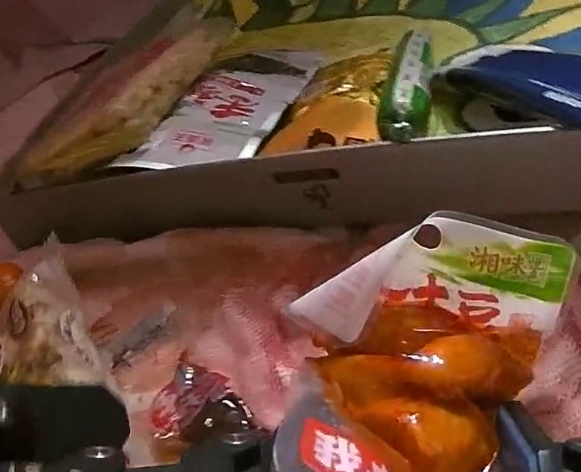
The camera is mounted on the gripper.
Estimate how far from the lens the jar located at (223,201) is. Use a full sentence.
I can't spot any jar.
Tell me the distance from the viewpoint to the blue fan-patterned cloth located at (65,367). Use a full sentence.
This photo doesn't show any blue fan-patterned cloth.
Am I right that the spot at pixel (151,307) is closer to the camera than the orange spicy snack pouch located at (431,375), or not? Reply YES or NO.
NO.
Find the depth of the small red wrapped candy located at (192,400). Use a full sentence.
From the lens, the small red wrapped candy located at (192,400) is about 0.195 m away.
